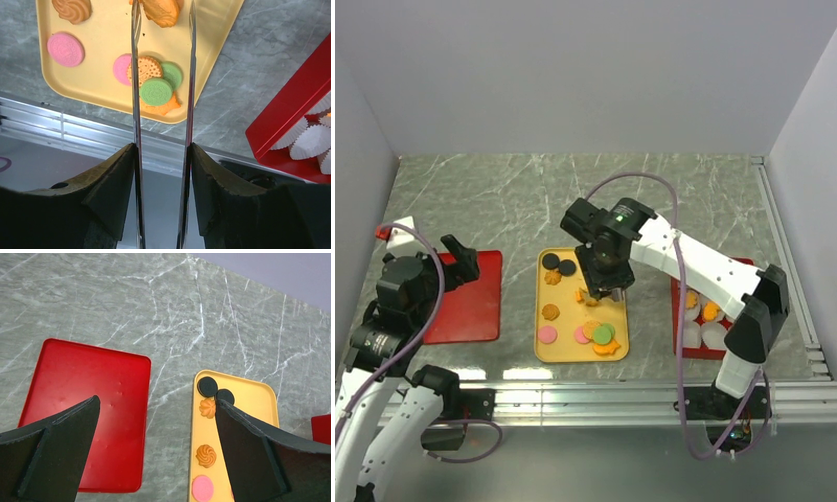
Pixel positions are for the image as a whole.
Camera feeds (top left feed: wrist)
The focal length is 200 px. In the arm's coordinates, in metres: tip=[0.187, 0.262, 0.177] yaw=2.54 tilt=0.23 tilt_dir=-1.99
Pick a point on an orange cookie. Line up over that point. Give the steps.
Orange cookie: at (161, 11)
Going straight down, the gripper lands at: (171, 66)
Error right in the picture: about -0.011 m
Error up in the picture: about 0.067 m
Picture right, in the arm's axes = (cos(yaw), sin(yaw)) = (cos(2.54), sin(2.54)) = (-0.824, 0.566)
Picture up, in the arm's axes = (-sin(yaw), cos(yaw)) = (-0.566, -0.824)
Move = error right * picture right + error up * picture up = -0.011 * (-0.824, 0.566) + 0.067 * (-0.566, -0.824) = (-0.029, -0.061) m
Target = tip + move = (0.187, 0.262) + (-0.029, -0.061) = (0.158, 0.201) m
Length of the move = sqrt((-0.029)^2 + (-0.061)^2) = 0.068 m
Lined up before moving (within 0.02 m)? 0.068 >= 0.02, so no
